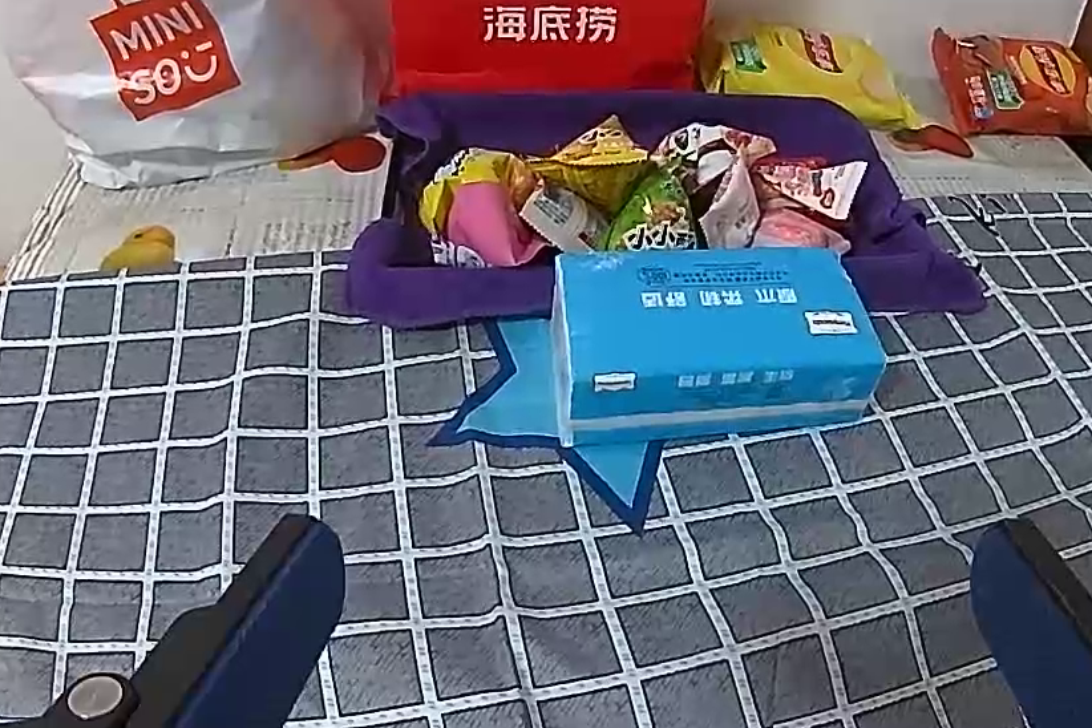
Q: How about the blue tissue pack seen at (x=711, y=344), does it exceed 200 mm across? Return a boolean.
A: false
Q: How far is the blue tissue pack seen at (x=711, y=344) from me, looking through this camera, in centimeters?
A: 38.1
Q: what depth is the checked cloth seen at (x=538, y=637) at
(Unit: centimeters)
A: 31.5
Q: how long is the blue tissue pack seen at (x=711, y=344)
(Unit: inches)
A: 6.2
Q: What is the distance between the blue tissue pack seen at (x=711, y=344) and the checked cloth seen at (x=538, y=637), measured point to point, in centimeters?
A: 15.4
